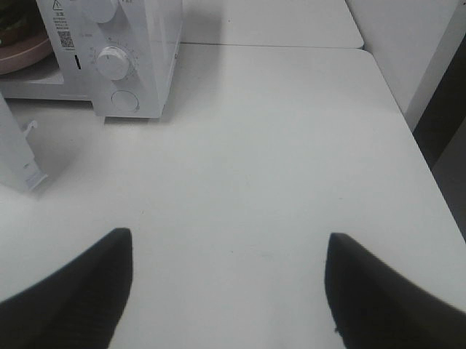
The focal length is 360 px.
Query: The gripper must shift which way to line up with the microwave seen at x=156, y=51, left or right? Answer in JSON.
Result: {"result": "left"}
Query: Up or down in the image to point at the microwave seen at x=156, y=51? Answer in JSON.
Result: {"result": "up"}
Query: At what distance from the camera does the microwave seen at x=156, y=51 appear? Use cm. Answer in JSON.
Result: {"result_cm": 44.9}
